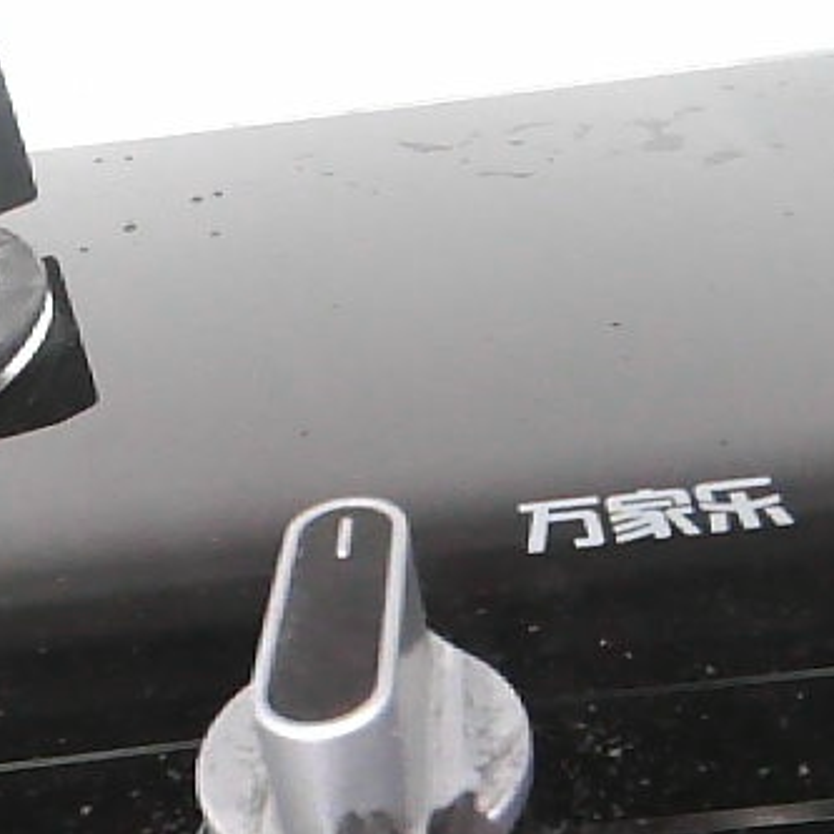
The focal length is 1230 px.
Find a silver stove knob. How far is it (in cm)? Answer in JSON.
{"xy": [366, 717], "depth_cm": 13.0}
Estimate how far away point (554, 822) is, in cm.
16.9
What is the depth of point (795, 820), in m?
0.164
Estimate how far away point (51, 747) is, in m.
0.191
